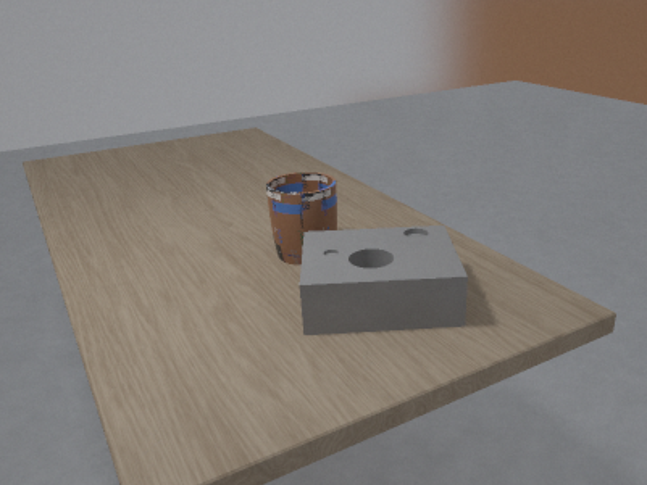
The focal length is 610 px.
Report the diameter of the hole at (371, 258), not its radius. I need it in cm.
5.5

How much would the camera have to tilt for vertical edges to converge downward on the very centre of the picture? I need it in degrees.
66

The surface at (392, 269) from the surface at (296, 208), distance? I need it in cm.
19.4

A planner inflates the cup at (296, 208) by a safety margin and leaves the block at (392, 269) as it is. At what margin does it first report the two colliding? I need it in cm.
2.8

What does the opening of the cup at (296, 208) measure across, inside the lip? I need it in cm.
8.9

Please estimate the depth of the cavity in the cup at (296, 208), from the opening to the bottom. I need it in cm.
10.5

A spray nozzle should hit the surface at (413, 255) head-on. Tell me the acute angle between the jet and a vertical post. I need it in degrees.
0

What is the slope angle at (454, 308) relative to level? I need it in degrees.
90

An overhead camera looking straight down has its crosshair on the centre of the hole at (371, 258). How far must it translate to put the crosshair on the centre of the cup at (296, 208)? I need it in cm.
19.0

